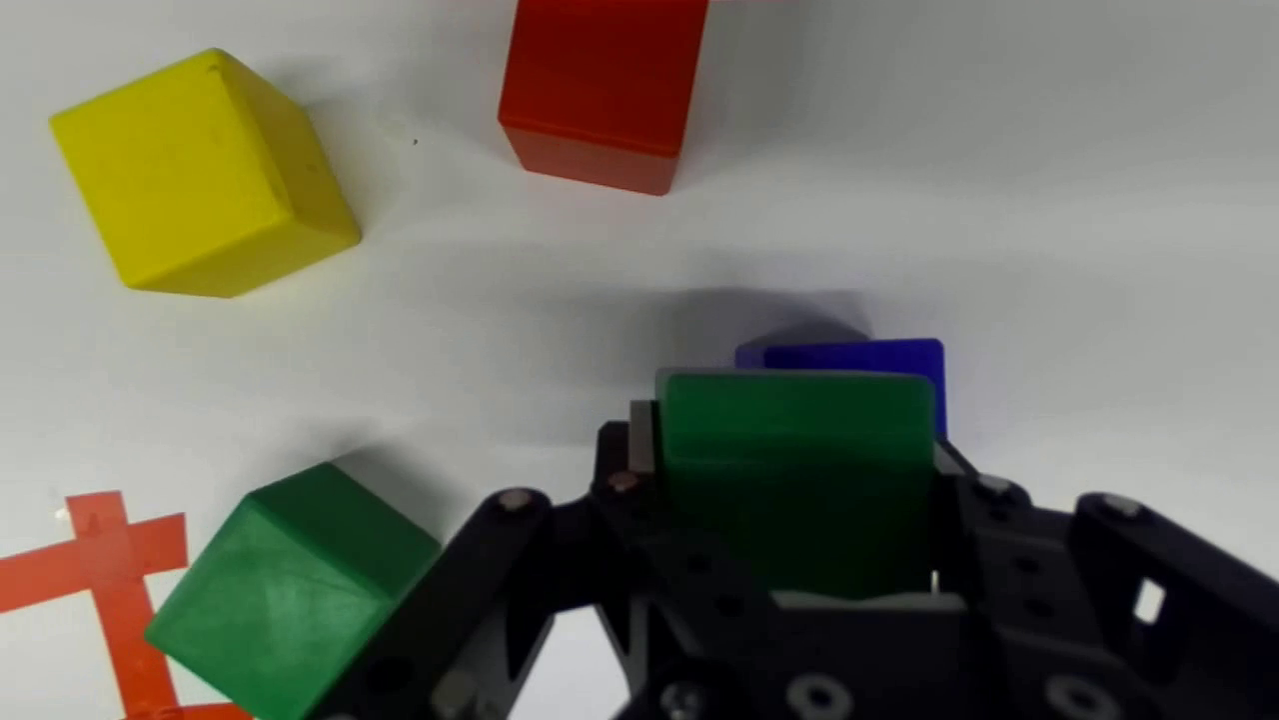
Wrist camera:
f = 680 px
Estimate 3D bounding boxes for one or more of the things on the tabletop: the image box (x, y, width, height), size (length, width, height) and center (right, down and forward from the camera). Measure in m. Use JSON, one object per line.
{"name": "yellow cube", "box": [50, 49, 310, 248], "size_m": [0.052, 0.052, 0.050], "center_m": [-0.121, -0.050, 0.203]}

